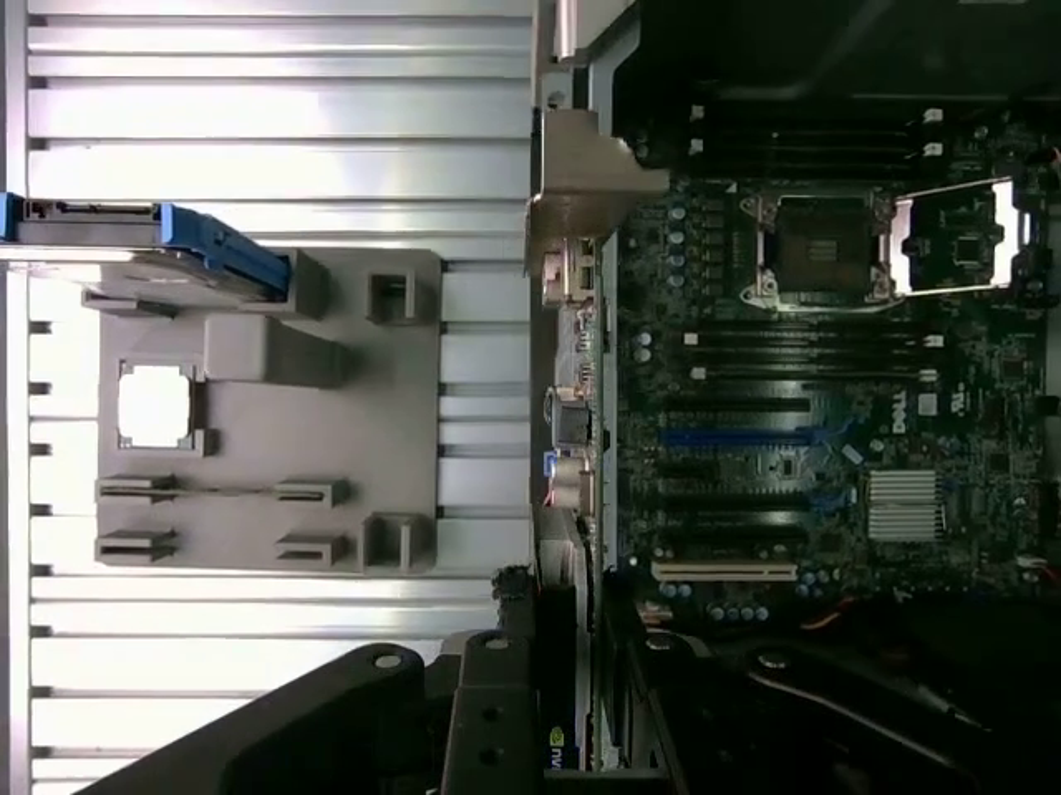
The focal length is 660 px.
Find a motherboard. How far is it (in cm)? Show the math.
Pixel: (834, 285)
Edge pixels: (619, 365), (1043, 368)
Size in the image = sqrt((1043 - 619)**2 + (368 - 365)**2) = 424 px
True size ~ 26.6 cm
Depth = focal length * true size / size in the image = 660 * 26.6 / 424 = 41.4 cm
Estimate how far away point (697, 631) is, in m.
0.399
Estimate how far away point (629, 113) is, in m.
0.399
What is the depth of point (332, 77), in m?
0.421
